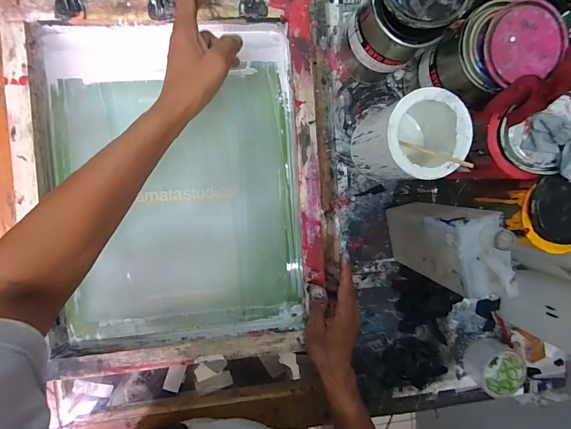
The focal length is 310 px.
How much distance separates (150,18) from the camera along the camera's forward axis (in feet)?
1.393

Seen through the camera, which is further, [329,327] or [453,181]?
[453,181]

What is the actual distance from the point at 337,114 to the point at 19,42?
446 millimetres

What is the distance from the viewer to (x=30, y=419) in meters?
0.219

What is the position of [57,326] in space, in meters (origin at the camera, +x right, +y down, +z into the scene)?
(-0.317, 0.156, 0.436)

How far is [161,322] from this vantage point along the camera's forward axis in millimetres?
473

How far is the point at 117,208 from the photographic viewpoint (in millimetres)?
333

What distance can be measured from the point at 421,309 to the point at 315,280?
227 mm

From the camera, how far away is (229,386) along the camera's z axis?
548 mm

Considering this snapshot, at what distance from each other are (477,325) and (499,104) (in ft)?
1.328

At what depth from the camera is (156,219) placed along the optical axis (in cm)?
46.4

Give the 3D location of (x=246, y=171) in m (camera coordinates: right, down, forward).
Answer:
(-0.060, -0.065, 0.478)

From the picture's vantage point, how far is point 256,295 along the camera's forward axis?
1.591 feet

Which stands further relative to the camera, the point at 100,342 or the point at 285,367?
the point at 285,367

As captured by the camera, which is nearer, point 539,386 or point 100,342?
point 100,342

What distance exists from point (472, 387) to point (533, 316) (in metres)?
0.173

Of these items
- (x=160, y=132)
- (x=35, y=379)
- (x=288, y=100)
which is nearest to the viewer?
(x=35, y=379)

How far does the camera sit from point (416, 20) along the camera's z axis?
0.348 meters

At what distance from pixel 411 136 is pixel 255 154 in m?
0.247

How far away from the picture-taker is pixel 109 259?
1.478 feet

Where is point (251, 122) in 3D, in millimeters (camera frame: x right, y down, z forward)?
(-51, -138, 472)

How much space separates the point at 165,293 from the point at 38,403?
0.242 meters

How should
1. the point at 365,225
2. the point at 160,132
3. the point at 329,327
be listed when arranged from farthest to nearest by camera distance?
the point at 365,225 → the point at 329,327 → the point at 160,132
